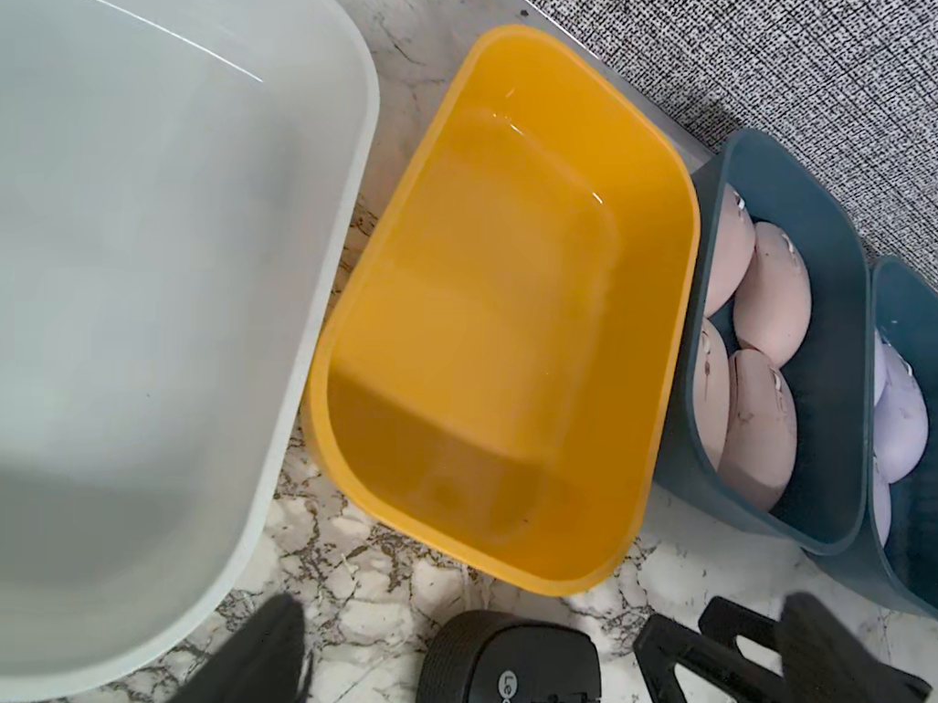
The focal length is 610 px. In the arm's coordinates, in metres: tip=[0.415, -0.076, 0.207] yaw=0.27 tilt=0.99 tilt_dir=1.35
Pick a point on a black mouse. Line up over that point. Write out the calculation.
Black mouse: pixel (508, 696)
Where the gripper would land: (249, 561)
Gap right in the picture ≈ 0.101 m
Gap up in the picture ≈ -0.050 m
Picture right, in the arm's axes = (cos(yaw), sin(yaw)) = (cos(0.27), sin(0.27)) = (0.964, 0.267)
Picture up, in the arm's axes = (-sin(yaw), cos(yaw)) = (-0.267, 0.964)
Move = gap right · picture right + gap up · picture up = 0.101 · (0.964, 0.267) + (-0.050) · (-0.267, 0.964) = (0.111, -0.021) m
Target = tip + move = (0.415, -0.076) + (0.111, -0.021) = (0.526, -0.097) m
Length of the move = √(0.111² + (-0.021)²) = 0.113 m
Already lined up (within 0.02 m)? 0.113 ≥ 0.02, so no
